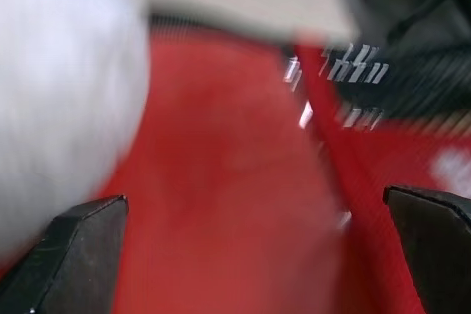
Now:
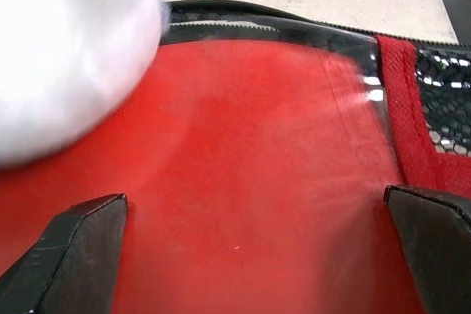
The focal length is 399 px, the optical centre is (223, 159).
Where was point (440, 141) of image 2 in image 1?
moved
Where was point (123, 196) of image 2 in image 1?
on the gripper
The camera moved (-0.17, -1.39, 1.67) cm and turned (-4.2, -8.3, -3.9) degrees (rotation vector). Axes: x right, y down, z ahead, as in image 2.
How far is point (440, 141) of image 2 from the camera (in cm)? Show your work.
In image 1: it moved, so can't triangulate
Depth: about 11.4 cm
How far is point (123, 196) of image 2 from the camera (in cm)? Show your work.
In image 1: it moves with the camera, so can't triangulate
Depth: about 10.0 cm
